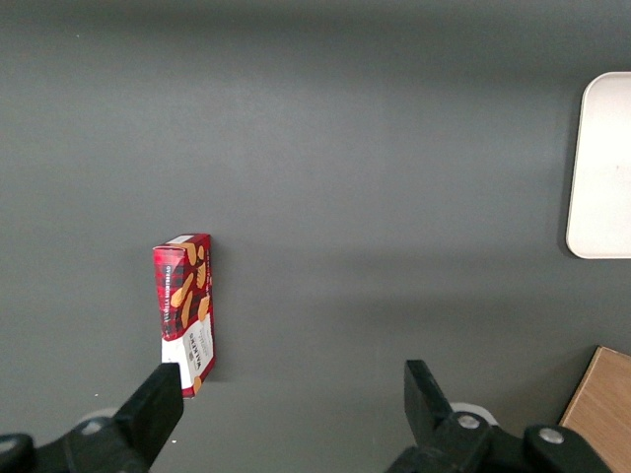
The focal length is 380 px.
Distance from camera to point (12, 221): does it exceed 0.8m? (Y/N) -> N
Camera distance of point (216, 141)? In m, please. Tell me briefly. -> About 0.528m.
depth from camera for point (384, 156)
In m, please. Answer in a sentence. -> It's about 0.536m away.
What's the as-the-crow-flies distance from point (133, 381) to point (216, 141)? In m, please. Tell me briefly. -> Approximately 0.393m.
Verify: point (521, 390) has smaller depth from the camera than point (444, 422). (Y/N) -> N
